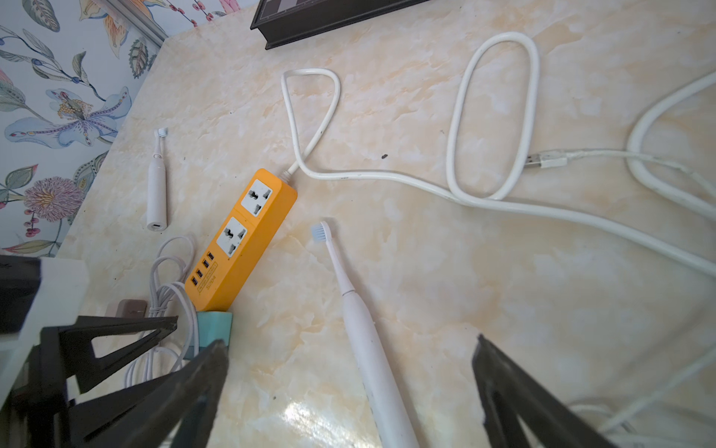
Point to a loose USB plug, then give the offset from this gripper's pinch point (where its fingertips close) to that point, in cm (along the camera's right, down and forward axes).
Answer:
[542, 159], offset (15.4, -9.2, 10.5)

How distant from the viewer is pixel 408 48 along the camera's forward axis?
1.007ft

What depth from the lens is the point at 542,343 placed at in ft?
0.564

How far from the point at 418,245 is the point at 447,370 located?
93 millimetres

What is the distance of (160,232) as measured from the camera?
39.1 centimetres

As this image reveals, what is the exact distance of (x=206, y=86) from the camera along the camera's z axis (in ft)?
1.586

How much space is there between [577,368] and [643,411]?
3.2 centimetres

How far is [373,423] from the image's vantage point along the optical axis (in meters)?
0.197

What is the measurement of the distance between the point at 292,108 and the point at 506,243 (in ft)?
1.011

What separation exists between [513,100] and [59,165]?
0.858 meters

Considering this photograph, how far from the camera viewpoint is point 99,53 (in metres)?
0.596

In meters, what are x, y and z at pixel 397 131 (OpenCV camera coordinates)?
(0.053, -0.085, 0.275)

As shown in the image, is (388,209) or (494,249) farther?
(388,209)

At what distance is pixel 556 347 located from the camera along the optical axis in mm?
168

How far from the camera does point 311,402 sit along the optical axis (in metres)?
0.221

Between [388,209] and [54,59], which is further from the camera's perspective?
[54,59]

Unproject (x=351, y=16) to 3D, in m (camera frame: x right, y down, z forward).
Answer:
(0.002, -0.265, 0.359)

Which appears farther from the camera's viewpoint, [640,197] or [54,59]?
[54,59]
